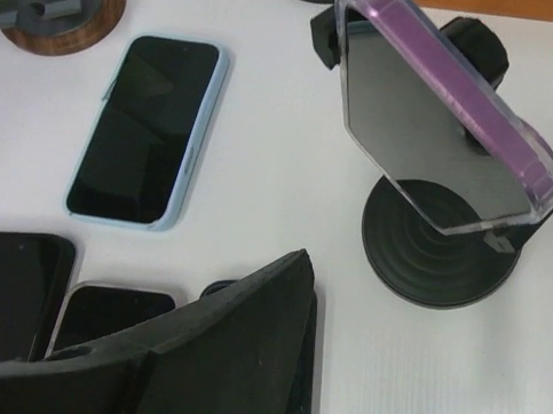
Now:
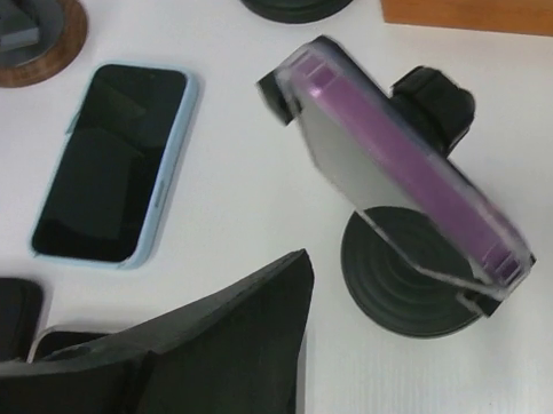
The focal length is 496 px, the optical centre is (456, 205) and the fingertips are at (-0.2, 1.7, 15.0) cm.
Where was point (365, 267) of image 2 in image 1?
[386, 237]
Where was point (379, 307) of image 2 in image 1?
[398, 276]
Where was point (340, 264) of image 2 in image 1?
[361, 235]
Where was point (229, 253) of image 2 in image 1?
[253, 220]
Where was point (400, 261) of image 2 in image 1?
[421, 228]
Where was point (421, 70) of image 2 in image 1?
[461, 19]
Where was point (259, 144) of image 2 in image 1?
[283, 119]
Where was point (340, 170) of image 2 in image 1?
[374, 120]
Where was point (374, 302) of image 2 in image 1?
[393, 272]
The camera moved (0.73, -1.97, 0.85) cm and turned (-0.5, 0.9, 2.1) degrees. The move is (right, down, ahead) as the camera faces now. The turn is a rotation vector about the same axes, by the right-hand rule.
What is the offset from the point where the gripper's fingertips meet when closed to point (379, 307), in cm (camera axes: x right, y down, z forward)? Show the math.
Same point in image 1: (398, 276)
Lens distortion: small
With the camera's turn undone = (398, 276) rotated by (0.5, -0.9, -2.1) degrees = (393, 274)
Shift in y = 274 - 307 = -33 px
Pixels from centre = 274 - 205 = 69 px
Depth = (focal length * move down - pixels from centre * move ahead) / shift = (496 * (-1.97) - 69 * 0.85) / (-33) = (-977.12 - 58.65) / (-33) = -1035.77 / (-33) = 31.4 cm
Right of the camera = (x - centre x) * depth / focal length = (379 - 456) * 31.4 / 496 = -4.9 cm
Down from the camera = (y - centre y) * depth / focal length = (307 - 205) * 31.4 / 496 = 6.5 cm
From the fingertips = (right, down, depth) - fingertips = (-4.9, 6.5, 31.4) - (-0.2, 1.7, 15.0) = (-4.7, 4.8, 16.4) cm
Between the fingers? no
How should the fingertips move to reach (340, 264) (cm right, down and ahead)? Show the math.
Same point in image 1: (361, 235)
Lens distortion: small
With the camera's turn undone = (361, 235) rotated by (0.5, -0.9, -2.1) degrees = (354, 234)
Shift in y = 234 - 264 = -30 px
Pixels from centre = 234 - 205 = 29 px
Depth = (focal length * move down - pixels from centre * move ahead) / shift = (496 * (-1.97) - 29 * 0.85) / (-30) = (-977.12 - 24.65) / (-30) = -1001.77 / (-30) = 33.4 cm
Right of the camera = (x - centre x) * depth / focal length = (340 - 456) * 33.4 / 496 = -7.8 cm
Down from the camera = (y - centre y) * depth / focal length = (264 - 205) * 33.4 / 496 = 4.0 cm
From the fingertips = (right, down, depth) - fingertips = (-7.8, 4.0, 33.4) - (-0.2, 1.7, 15.0) = (-7.6, 2.3, 18.4) cm
Between the fingers? no
